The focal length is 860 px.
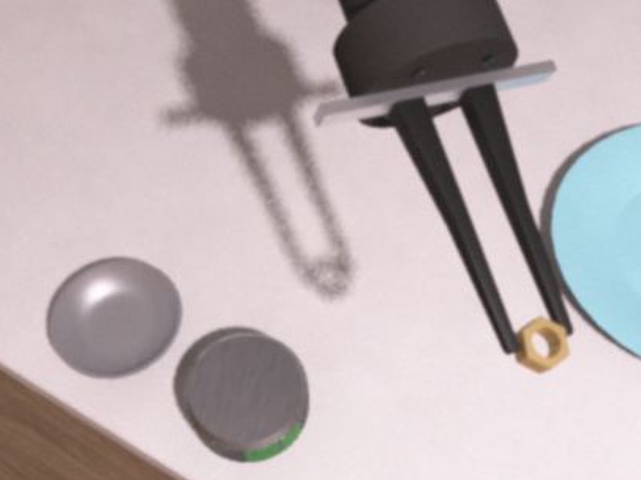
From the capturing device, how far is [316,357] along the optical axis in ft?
2.05

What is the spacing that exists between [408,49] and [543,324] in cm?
12.5

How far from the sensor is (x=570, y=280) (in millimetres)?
633

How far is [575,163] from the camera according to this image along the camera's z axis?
2.257 feet

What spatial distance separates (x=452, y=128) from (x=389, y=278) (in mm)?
157

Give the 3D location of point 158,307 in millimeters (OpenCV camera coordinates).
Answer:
(-122, 51, 642)

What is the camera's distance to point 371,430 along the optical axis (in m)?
0.60

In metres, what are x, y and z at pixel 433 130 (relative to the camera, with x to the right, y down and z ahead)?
(0.048, -0.047, 0.370)

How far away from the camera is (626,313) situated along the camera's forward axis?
0.63 meters

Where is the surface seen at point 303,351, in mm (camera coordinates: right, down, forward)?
(-12, 82, 628)

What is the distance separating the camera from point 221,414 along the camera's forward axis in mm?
567

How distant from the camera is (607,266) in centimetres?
65.2

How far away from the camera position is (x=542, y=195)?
2.284ft

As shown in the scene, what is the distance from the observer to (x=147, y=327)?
0.64m

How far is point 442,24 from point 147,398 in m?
0.37

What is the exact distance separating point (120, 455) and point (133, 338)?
91.8 centimetres
